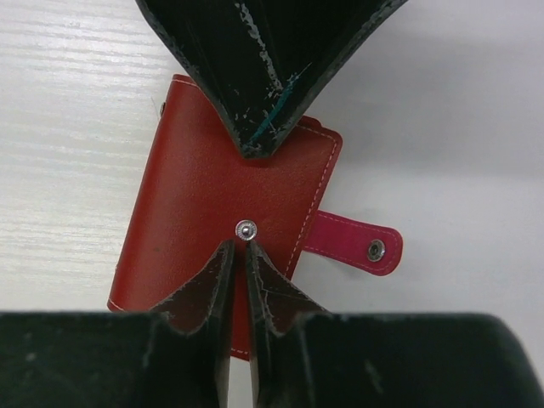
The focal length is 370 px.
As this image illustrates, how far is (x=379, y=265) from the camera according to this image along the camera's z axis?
15.0 cm

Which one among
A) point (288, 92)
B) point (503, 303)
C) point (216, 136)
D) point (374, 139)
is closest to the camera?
point (288, 92)

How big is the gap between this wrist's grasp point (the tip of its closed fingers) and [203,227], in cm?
1.7

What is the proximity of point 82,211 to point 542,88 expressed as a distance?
244 millimetres

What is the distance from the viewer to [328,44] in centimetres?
10.3

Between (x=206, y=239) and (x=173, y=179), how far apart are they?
0.028 m

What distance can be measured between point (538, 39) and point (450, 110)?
0.202 feet

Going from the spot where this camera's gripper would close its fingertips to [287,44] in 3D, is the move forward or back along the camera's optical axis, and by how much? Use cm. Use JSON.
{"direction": "back", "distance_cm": 4.4}

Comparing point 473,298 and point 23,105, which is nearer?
point 23,105

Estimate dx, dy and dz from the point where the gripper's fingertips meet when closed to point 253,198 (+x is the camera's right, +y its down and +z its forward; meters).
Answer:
(0.006, -0.020, 0.004)

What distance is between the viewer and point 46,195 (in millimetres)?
158

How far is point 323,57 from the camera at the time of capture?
10.6 centimetres

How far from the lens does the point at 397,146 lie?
0.192m

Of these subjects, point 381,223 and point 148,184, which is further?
point 381,223

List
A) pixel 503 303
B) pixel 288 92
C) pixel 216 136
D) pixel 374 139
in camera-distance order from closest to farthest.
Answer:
pixel 288 92 → pixel 216 136 → pixel 374 139 → pixel 503 303

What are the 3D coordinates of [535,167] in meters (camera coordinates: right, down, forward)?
(0.143, -0.020, 0.211)

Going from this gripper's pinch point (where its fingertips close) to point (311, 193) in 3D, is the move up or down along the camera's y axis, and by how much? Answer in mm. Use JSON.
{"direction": "up", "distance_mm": 22}

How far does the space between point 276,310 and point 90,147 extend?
0.126 meters

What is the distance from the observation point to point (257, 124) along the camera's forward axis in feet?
0.427

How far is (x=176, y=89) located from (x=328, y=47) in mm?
71

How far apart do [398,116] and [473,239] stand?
0.259ft

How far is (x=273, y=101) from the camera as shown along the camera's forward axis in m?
0.122

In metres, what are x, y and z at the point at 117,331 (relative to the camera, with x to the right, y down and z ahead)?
(-0.014, 0.012, 0.032)

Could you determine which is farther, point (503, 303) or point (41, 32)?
point (503, 303)

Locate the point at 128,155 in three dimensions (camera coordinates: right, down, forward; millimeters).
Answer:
(-66, -23, 164)

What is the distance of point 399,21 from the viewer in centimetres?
18.7

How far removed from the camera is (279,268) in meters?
0.160
